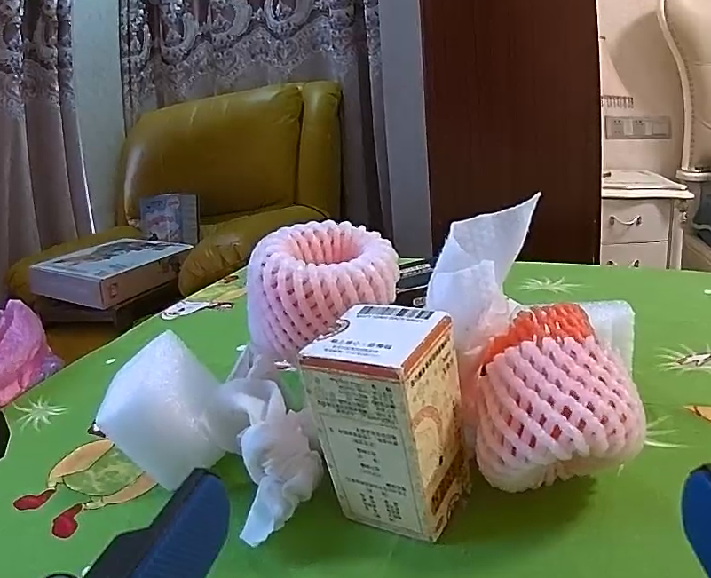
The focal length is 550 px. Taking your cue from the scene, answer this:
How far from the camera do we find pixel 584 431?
0.21 m

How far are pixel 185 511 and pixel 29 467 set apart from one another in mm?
341

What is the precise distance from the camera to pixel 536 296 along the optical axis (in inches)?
20.37

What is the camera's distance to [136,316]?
130.4 centimetres

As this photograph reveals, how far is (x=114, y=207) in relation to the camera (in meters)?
1.97

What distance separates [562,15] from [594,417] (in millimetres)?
733

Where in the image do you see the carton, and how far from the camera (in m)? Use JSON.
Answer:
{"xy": [383, 420], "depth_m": 0.220}

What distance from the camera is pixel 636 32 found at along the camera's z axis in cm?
166.1

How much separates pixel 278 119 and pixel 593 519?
5.411ft

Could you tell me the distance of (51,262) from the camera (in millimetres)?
1347

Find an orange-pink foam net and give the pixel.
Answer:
(560, 407)

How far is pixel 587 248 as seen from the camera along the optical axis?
2.727 feet

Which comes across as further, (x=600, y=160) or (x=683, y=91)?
(x=683, y=91)

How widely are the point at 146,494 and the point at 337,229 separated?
0.20 m

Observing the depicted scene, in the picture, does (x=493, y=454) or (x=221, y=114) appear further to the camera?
(x=221, y=114)

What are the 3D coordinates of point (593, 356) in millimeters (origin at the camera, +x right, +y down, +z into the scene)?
(108, 31, 233)

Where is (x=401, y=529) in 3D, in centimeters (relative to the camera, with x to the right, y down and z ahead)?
(1.9, 11.5, 24.6)

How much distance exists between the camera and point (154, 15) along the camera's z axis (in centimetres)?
197.4

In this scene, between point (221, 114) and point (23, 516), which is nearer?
point (23, 516)
